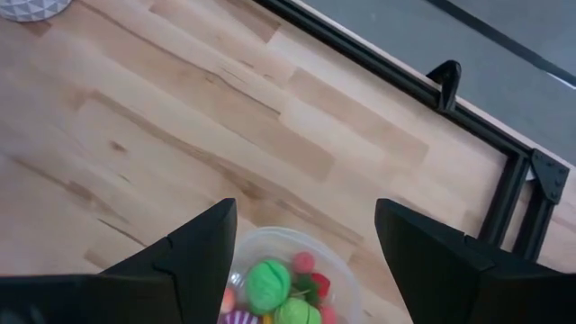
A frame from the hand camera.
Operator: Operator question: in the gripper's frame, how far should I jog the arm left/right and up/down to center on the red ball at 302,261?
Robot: right: 0.3 inches, then down: 6.8 inches
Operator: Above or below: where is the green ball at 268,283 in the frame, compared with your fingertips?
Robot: below
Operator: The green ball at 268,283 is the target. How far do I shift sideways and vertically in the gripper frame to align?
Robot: left: 1.2 inches, then down: 7.1 inches
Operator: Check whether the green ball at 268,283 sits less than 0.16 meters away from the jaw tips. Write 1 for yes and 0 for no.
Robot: 0
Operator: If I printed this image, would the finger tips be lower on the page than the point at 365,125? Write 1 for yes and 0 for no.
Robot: 1
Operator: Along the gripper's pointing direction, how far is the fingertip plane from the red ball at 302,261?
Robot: 7.3 inches
